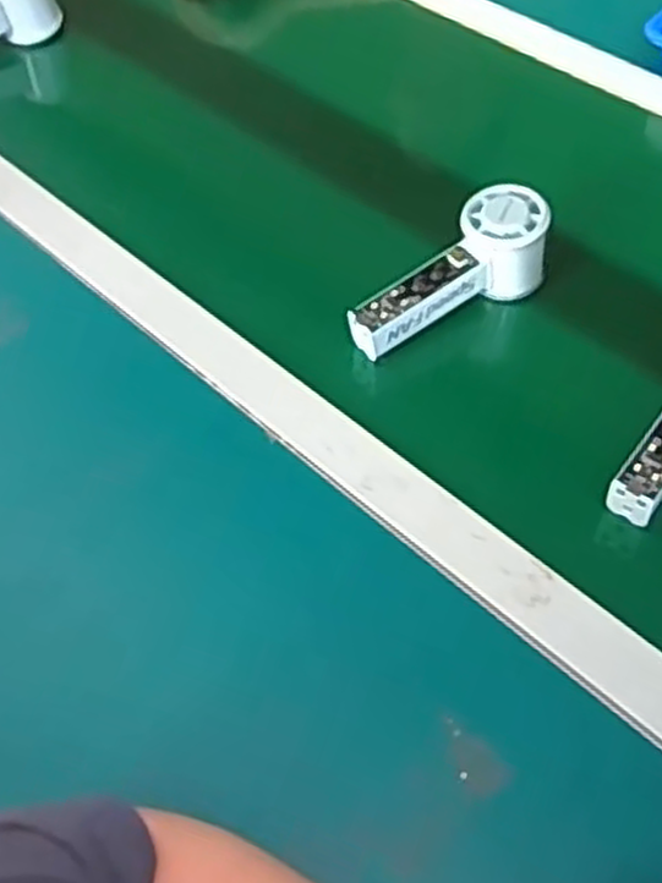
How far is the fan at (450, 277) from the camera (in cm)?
62.8
